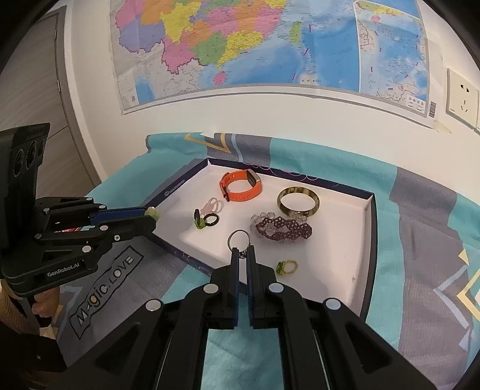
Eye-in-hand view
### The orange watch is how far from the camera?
0.296 metres

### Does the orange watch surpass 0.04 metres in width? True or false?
true

